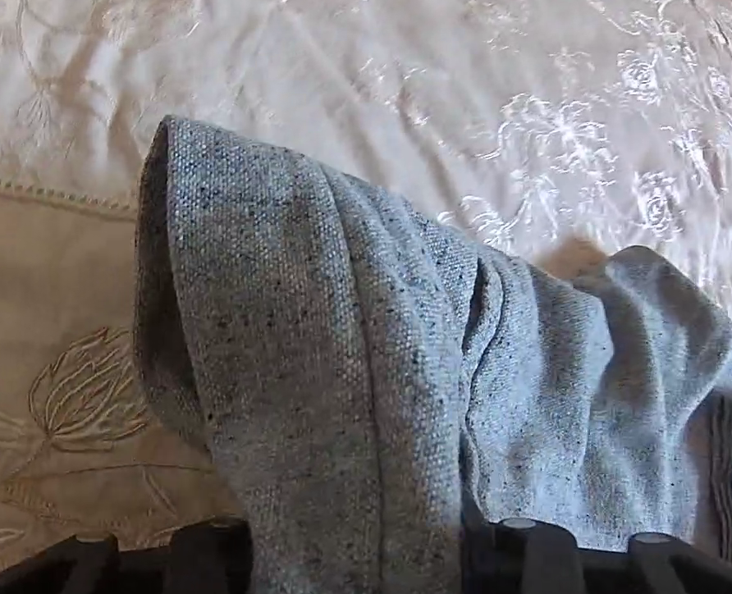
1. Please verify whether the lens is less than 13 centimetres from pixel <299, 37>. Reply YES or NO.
NO.
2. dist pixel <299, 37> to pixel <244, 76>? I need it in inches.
1.7 inches
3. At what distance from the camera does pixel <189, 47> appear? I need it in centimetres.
Estimated at 24.7 centimetres.
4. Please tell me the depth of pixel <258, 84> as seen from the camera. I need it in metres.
Depth: 0.255 metres.
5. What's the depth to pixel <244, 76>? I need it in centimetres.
Looks like 25.3 centimetres.
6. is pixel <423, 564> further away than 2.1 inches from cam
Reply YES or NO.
YES.
